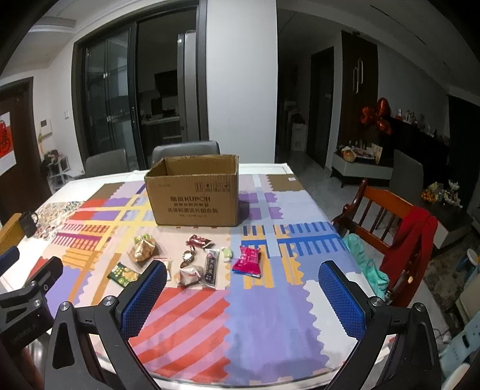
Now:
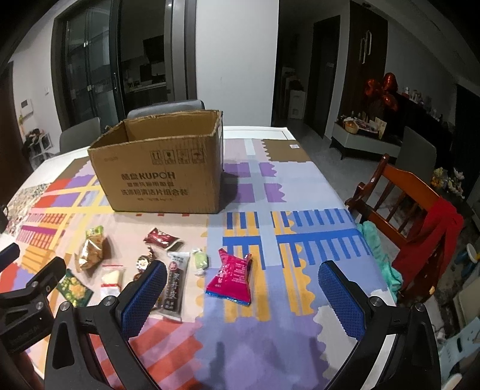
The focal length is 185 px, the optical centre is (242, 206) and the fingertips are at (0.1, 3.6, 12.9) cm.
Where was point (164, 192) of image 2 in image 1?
[201, 210]
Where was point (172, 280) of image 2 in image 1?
[209, 263]
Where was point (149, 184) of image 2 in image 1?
[190, 204]
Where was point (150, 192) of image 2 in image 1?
[191, 210]
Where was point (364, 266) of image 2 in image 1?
[343, 260]
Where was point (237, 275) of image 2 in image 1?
[252, 258]
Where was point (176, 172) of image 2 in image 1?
[211, 197]
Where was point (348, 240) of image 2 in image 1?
[328, 241]
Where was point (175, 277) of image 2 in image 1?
[211, 262]
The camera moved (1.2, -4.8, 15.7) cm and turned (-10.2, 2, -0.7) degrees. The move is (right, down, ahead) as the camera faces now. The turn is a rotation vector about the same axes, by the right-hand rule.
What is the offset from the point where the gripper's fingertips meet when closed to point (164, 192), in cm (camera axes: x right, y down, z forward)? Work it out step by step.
Same point in image 1: (201, 210)
Lens distortion: too large to triangulate
Estimated depth ≈ 29.3 cm
Right of the camera ≈ -13.2 cm
Down from the camera ≈ -2.4 cm
From the fingertips = (right, down, depth) - fingertips = (-13.2, -2.4, 29.3) - (0.1, 3.6, 12.9) = (-13.3, -6.0, 16.4) cm
Between the fingers? no
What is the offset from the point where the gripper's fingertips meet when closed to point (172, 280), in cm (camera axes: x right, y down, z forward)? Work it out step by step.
Same point in image 1: (209, 263)
Lens distortion: too large to triangulate
Estimated depth ≈ 22.1 cm
Right of the camera ≈ -9.5 cm
Down from the camera ≈ 10.0 cm
From the fingertips = (right, down, depth) - fingertips = (-9.5, 10.0, 22.1) - (0.1, 3.6, 12.9) = (-9.6, 6.4, 9.2) cm
Between the fingers? no
